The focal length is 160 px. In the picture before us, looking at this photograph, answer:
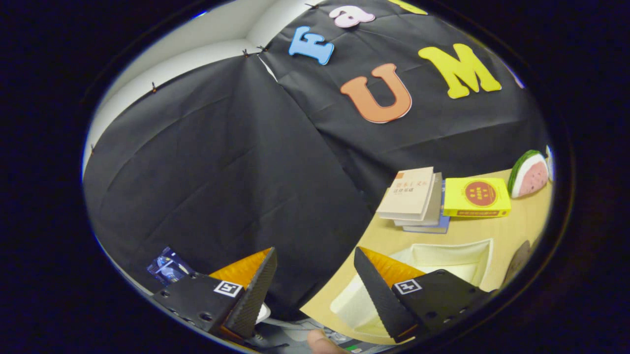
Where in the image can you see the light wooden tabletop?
[521, 221]

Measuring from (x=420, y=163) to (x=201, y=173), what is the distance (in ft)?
3.536

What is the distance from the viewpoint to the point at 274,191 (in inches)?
31.05

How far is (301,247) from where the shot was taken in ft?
2.792

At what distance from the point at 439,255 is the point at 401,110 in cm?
69.3

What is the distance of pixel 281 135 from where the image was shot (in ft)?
2.632

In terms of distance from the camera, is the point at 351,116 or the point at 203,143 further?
the point at 351,116

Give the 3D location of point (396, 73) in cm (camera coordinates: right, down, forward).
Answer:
(34.9, -55.6, 48.7)

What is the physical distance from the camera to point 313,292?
85.5 cm

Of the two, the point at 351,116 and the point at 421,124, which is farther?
the point at 351,116

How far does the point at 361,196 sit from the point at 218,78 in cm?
126.1

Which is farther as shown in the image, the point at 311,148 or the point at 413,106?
the point at 311,148

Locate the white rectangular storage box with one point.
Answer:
[443,260]

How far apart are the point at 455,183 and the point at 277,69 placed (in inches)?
46.56

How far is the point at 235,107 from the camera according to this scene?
668 mm

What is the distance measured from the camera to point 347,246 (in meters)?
0.991

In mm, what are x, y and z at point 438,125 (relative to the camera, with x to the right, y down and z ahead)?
(550, -287, 533)

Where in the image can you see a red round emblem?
[476, 197]

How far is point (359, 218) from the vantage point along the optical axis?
1031 mm

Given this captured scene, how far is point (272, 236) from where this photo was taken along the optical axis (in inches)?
30.50
